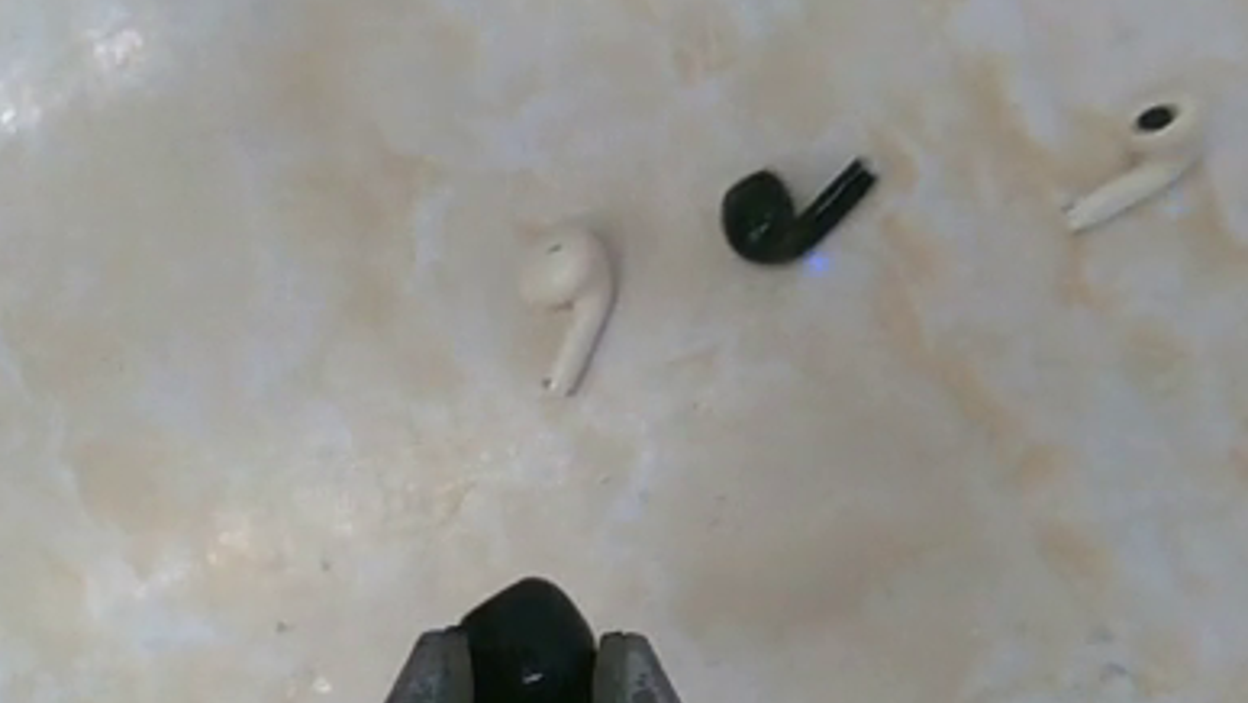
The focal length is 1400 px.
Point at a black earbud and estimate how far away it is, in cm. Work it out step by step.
Location: (769, 230)
Edge pixels: (723, 222), (848, 209)
Span in the image = √((848 - 723)² + (222 - 209)²) = 126 px
Physical span ≈ 2.5 cm
Depth = focal length × physical span / span in the image = 1400 × 2.5 / 126 = 27.8 cm
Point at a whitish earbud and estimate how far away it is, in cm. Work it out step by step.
Location: (569, 262)
Edge pixels: (554, 232), (589, 363)
Span in the image = √((589 - 554)² + (363 - 232)²) = 136 px
Physical span ≈ 2.6 cm
Depth = focal length × physical span / span in the image = 1400 × 2.6 / 136 = 26.8 cm
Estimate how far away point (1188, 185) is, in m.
0.266
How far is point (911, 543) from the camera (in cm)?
27.1
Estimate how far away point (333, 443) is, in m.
0.284
